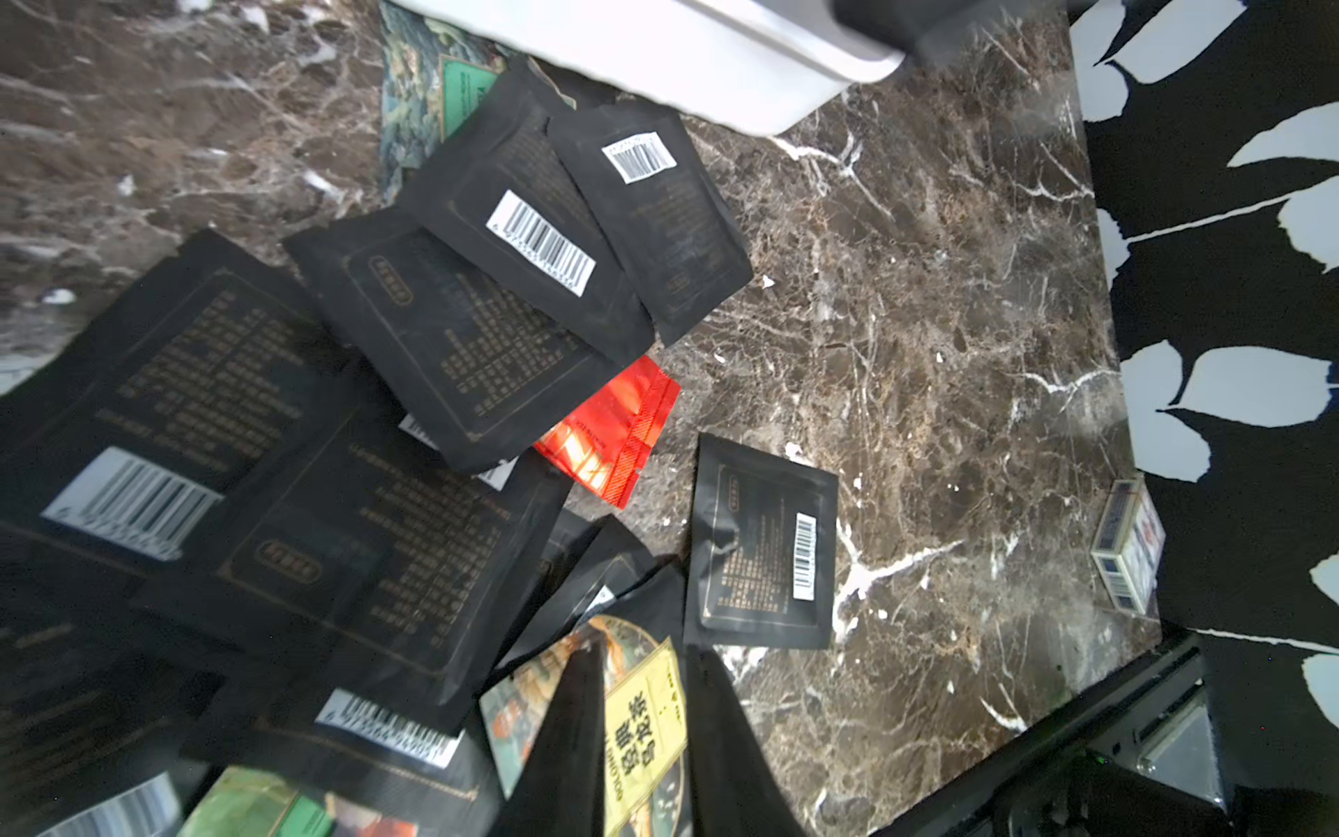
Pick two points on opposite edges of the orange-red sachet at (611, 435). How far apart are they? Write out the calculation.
Actual size ≈ 5.4 cm
Edges: (576, 480), (662, 371)
Size in pixels = √((662 - 576)² + (480 - 371)²) = 139 px
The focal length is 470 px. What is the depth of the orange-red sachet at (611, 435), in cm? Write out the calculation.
Depth = focal length × actual size / size in pixels = 470 × 5.4 / 139 = 18.3 cm
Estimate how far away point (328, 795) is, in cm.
11.3
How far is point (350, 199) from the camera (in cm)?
14.9
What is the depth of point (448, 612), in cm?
13.3
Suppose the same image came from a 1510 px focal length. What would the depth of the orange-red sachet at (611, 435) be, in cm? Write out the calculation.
Depth = focal length × actual size / size in pixels = 1510 × 5.4 / 139 = 58.7 cm
